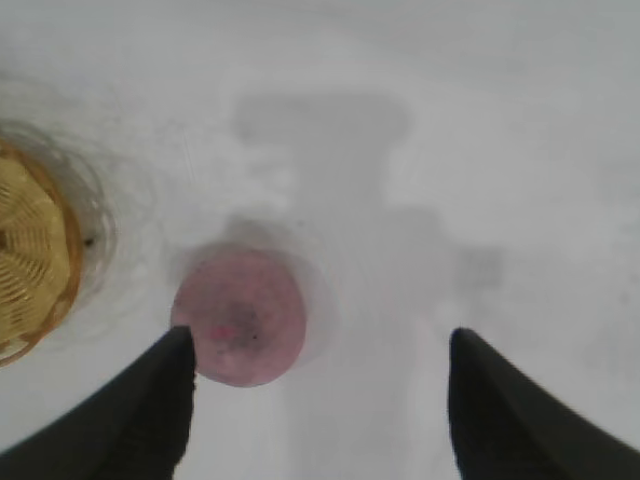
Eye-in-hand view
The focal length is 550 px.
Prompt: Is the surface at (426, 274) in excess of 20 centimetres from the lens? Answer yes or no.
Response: yes

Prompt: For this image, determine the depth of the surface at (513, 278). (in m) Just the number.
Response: 0.298

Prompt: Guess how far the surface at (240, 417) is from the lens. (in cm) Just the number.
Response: 30.8

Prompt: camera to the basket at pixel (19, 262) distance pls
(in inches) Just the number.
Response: 11.1

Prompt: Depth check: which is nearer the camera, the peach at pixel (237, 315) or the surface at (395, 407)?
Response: peach at pixel (237, 315)

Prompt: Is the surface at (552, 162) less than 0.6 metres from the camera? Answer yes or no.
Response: yes

